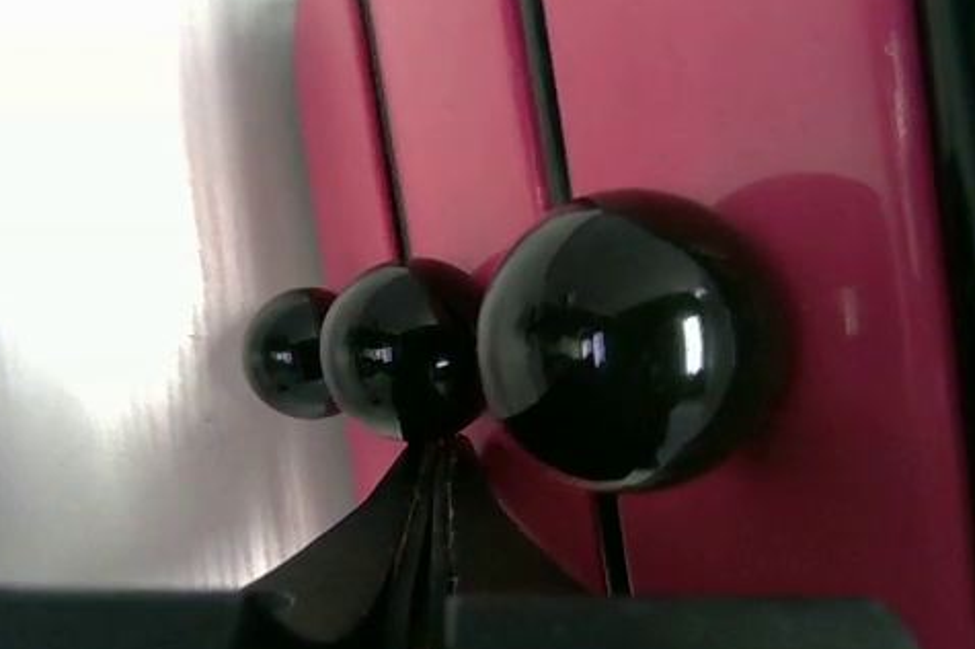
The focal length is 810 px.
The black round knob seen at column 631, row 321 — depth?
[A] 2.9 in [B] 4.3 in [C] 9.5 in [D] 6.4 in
A
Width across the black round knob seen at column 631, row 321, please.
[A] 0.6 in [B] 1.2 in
B
